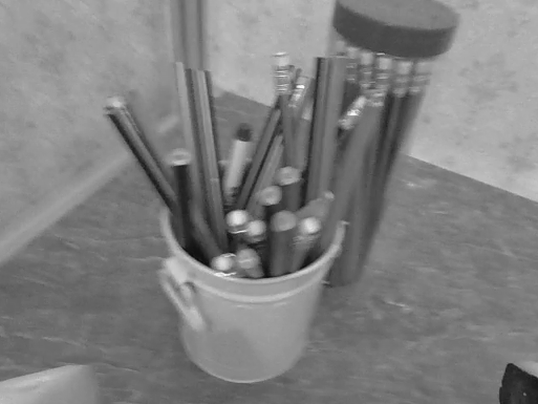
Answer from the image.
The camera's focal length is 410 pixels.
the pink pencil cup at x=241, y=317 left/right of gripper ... Left
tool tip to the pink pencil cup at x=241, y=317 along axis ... 107 millimeters
